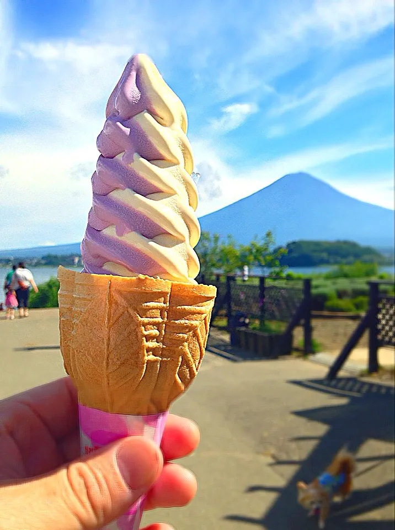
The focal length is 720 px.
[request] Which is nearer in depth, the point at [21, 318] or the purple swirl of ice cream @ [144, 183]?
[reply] The purple swirl of ice cream @ [144, 183], it seems.
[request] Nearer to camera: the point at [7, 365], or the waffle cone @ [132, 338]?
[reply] The waffle cone @ [132, 338] is the nearer one.
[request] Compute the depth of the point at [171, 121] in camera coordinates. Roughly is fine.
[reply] Its depth is about 35cm.
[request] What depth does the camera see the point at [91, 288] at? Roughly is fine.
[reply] 34cm, roughly.
